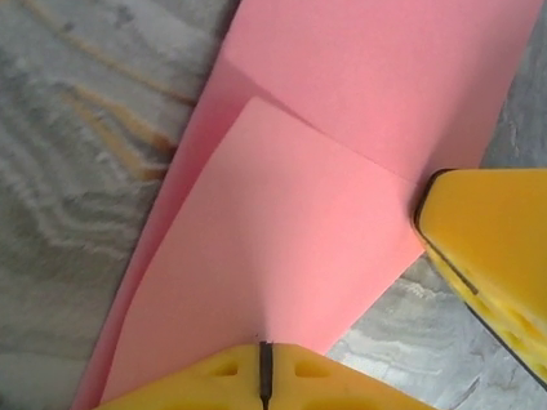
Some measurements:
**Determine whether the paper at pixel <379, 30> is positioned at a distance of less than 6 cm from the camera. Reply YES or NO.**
NO.

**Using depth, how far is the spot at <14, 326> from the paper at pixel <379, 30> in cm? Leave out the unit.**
7.6

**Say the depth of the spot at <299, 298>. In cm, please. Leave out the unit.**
9.9

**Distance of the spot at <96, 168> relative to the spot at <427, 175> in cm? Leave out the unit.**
8.2

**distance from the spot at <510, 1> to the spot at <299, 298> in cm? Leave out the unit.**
9.0

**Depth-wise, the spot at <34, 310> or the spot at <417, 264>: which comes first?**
spot at <34, 310>

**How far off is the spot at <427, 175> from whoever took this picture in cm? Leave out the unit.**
12.0

